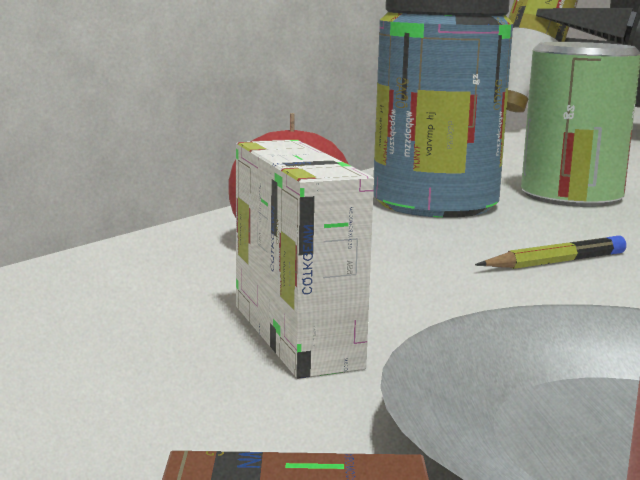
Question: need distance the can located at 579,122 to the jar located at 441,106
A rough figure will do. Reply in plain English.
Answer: My estimate is 11 cm.

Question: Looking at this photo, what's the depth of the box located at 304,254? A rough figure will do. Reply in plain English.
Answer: 34 cm from the camera.

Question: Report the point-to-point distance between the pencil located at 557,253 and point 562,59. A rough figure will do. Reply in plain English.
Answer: It comes to 18 cm.

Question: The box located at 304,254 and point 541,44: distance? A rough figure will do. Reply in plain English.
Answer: ~37 cm

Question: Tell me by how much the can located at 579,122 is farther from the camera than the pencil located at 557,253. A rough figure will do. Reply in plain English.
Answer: Looks like 12 cm.

